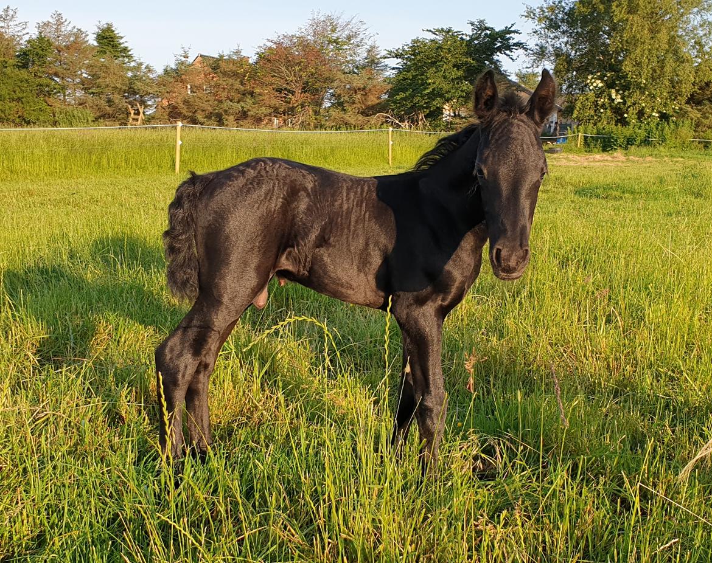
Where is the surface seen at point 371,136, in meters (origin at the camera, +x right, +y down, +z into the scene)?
(0.60, -5.58, 21.59)

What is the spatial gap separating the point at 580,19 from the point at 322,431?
130 feet

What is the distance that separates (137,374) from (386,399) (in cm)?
162

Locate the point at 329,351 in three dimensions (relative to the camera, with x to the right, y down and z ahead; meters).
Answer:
(-0.19, 0.52, 4.12)

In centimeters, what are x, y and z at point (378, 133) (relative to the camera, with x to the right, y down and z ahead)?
(90, -583, 2208)

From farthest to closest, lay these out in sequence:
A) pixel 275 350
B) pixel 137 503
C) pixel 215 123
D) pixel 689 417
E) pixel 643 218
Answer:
pixel 215 123 > pixel 643 218 > pixel 275 350 > pixel 689 417 > pixel 137 503

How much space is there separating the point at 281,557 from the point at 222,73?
132ft

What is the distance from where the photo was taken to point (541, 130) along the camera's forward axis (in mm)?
2639

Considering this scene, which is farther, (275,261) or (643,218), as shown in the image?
(643,218)

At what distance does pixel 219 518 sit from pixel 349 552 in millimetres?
548

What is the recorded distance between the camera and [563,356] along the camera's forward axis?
3.81 metres

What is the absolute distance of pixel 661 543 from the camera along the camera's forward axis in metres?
2.04

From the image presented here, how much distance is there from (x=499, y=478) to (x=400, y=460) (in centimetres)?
45

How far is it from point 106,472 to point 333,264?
4.67 feet

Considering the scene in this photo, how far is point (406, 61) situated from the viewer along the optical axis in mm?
35969

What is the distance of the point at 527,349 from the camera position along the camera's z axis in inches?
152

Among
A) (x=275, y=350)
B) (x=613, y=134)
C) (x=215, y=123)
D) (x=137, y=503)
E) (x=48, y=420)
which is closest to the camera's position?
(x=137, y=503)

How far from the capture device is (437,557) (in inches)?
76.9

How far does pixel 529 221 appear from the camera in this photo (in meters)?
2.43

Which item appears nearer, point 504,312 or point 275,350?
point 275,350

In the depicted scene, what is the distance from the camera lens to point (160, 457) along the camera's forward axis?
267 cm

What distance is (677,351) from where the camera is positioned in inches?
144
